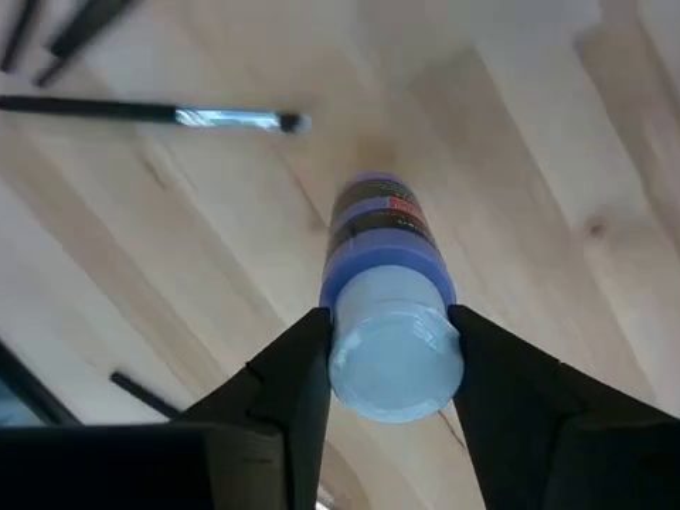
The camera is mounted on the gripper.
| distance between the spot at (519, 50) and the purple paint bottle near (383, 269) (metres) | 0.12 |
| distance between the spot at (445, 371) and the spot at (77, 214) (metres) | 0.20 |
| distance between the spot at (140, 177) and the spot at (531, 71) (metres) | 0.17 |
